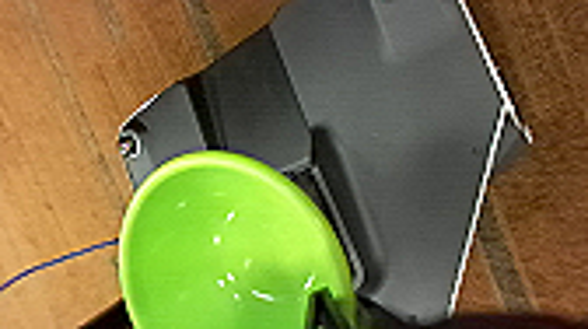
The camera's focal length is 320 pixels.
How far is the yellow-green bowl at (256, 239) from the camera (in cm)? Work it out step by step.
True span ≈ 9.8 cm
Endpoints: (120, 239), (337, 239)
Span in pixels = 337 - 120 = 217 px
Depth = focal length * true span / span in pixels = 320 * 9.8 / 217 = 14.5 cm
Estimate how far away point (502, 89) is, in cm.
34.2
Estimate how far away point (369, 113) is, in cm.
41.0
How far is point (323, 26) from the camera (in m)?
0.419
